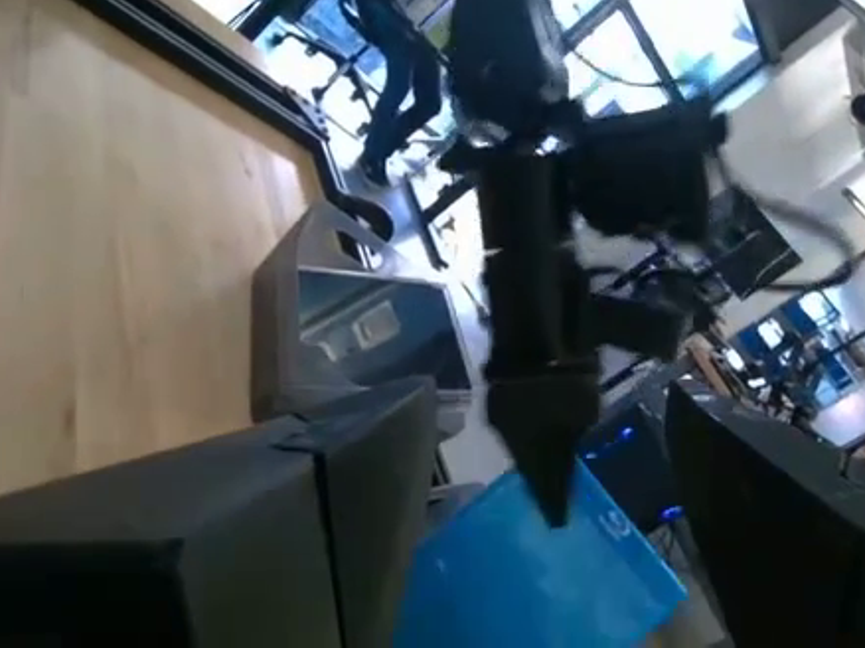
How much higher or lower than the tool line is the blue case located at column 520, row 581, as seen by the wrist camera? Use mm.
Answer:
Down 241 mm.
What's the forward offset of the blue case from the fingertips along the tool axis? Use mm.
Answer:
203 mm.
